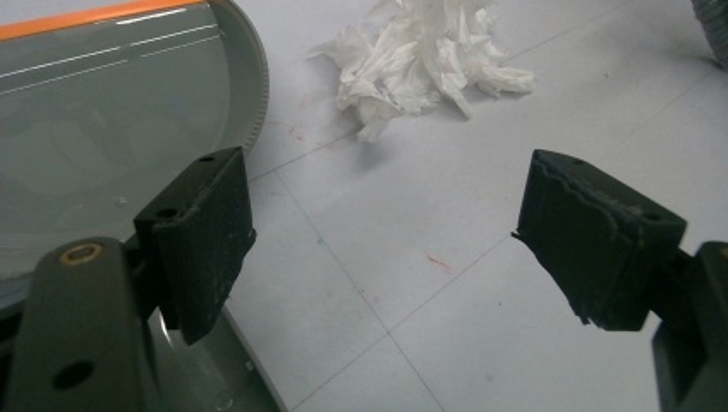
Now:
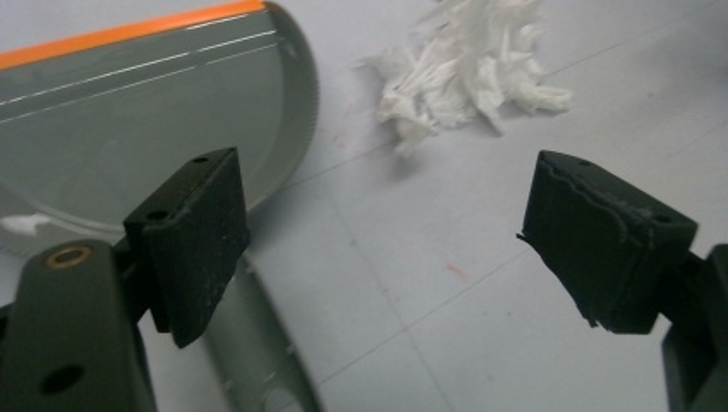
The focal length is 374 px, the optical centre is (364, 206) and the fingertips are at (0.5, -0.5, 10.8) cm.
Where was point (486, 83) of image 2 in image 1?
[448, 65]
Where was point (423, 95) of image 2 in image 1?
[383, 79]
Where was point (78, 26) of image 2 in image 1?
out of view
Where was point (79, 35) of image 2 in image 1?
out of view
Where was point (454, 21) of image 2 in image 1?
[407, 5]
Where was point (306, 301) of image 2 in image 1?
[269, 311]
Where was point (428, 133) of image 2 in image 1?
[393, 114]
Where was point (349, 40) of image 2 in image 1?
[299, 31]
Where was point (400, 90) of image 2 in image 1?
[359, 74]
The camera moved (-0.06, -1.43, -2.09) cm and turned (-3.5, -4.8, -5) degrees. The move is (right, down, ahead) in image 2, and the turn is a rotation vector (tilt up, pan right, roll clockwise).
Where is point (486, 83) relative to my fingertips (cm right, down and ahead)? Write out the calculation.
In image 1: (448, 65)
Lens distortion: small
Corrected for the turn = (448, 65) rotated by (3.5, 4.8, 5) degrees = (498, 44)
Parallax in y = 44 - 83 = -39 px
Pixels from centre = 44 - 206 = -162 px
Depth = (focal length · move down - pixels from centre · move ahead) / parallax = (374 · (-1.43) - (-162) · (-2.09)) / (-39) = (-534.82 - 338.58) / (-39) = -873.4 / (-39) = 22.4 cm
Right of the camera = (x - centre x) · depth / focal length = (486 - 364) · 22.4 / 374 = 7.3 cm
Down from the camera = (y - centre y) · depth / focal length = (83 - 206) · 22.4 / 374 = -7.4 cm
Offset = (right, down, depth) - fingertips = (7.3, -7.4, 22.4) - (0.5, -0.5, 10.8) = (6.8, -6.9, 11.6) cm
Between the fingers? no
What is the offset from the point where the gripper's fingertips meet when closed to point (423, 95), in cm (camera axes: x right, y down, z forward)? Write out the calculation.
In image 1: (383, 79)
Lens distortion: small
Corrected for the turn = (383, 79) rotated by (3.5, 4.8, 5) degrees = (428, 55)
Parallax in y = 55 - 95 = -40 px
Pixels from centre = 55 - 206 = -151 px
Depth = (focal length · move down - pixels from centre · move ahead) / parallax = (374 · (-1.43) - (-151) · (-2.09)) / (-40) = (-534.82 - 315.59) / (-40) = -850.41 / (-40) = 21.3 cm
Right of the camera = (x - centre x) · depth / focal length = (423 - 364) · 21.3 / 374 = 3.4 cm
Down from the camera = (y - centre y) · depth / focal length = (95 - 206) · 21.3 / 374 = -6.3 cm
Offset = (right, down, depth) - fingertips = (3.4, -6.3, 21.3) - (0.5, -0.5, 10.8) = (2.9, -5.8, 10.5) cm
Between the fingers? no
